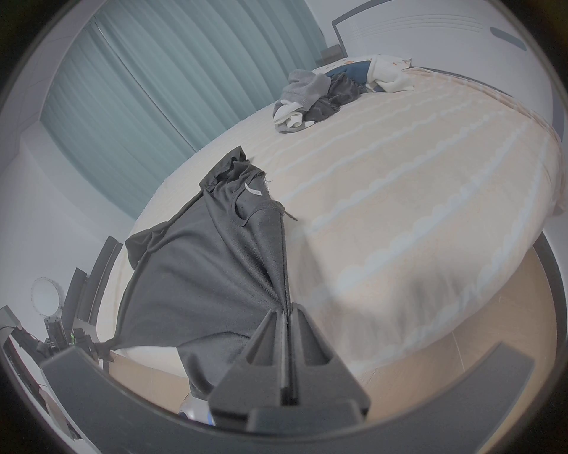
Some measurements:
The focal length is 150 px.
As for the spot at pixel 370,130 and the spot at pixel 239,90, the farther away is the spot at pixel 239,90.
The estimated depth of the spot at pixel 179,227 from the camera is 314 mm.
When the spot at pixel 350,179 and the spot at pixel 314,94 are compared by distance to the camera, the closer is the spot at pixel 350,179.
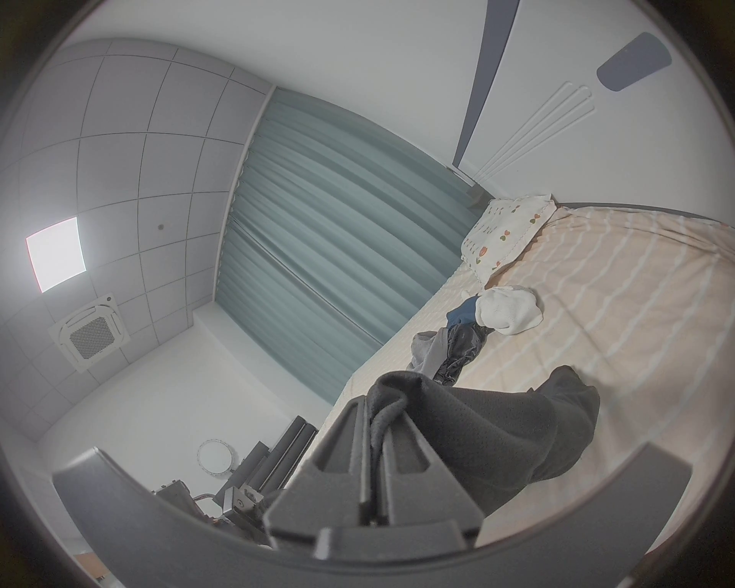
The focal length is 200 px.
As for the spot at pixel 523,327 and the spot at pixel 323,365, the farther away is the spot at pixel 323,365.
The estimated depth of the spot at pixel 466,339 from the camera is 555 mm.
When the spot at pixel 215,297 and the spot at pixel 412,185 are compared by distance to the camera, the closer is the spot at pixel 412,185.
